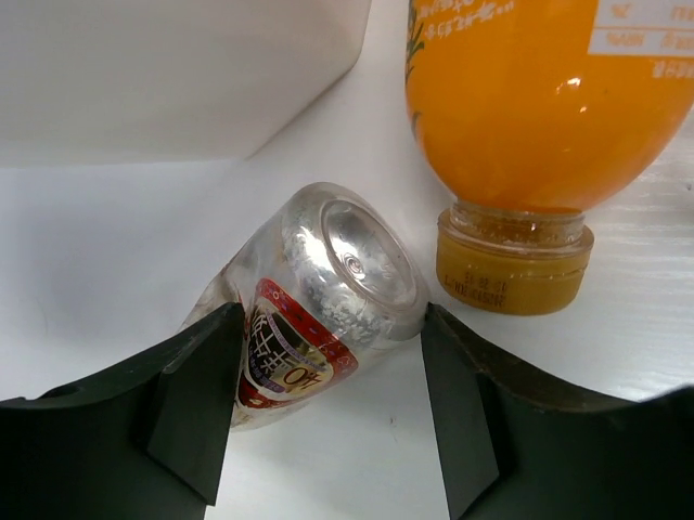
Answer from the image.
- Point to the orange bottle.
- x=542, y=119
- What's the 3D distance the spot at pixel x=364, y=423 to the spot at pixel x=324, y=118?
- 12.4 centimetres
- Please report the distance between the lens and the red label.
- 12.5 centimetres
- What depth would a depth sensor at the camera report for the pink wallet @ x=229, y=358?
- pink wallet not visible
